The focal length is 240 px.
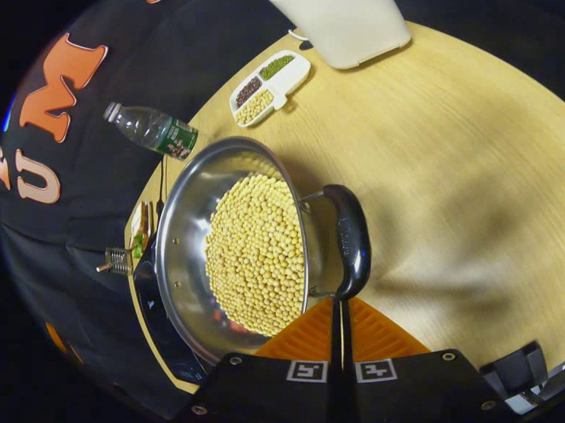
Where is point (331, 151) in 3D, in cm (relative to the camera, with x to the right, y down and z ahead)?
(4.8, -6.8, 22.2)

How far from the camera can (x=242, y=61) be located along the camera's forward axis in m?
0.484

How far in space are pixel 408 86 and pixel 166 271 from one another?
39.5cm

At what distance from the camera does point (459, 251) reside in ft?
0.412

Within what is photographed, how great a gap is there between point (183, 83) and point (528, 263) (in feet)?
2.405

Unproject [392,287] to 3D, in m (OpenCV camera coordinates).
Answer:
(0.079, 0.067, 0.152)

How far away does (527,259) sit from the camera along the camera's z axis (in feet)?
0.287

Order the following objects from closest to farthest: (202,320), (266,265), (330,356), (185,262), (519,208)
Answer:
(330,356) < (519,208) < (266,265) < (202,320) < (185,262)

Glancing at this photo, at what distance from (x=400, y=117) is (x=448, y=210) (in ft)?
0.361

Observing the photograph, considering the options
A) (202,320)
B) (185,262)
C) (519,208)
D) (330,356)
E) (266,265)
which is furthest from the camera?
(185,262)

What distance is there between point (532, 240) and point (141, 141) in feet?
1.467

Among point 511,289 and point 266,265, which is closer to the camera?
point 511,289

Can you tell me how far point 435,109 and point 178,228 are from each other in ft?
1.149

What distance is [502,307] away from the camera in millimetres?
92

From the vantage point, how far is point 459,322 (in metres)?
0.111

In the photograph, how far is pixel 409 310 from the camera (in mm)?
139

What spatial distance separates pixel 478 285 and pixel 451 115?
0.163 m

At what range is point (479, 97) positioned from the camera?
0.127 m

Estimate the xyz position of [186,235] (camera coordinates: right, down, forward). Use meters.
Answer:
(-0.141, 0.039, 0.316)

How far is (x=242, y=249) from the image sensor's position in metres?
0.259

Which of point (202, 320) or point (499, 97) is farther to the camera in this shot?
point (202, 320)

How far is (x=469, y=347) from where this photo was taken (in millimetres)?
99

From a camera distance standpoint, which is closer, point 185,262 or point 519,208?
point 519,208
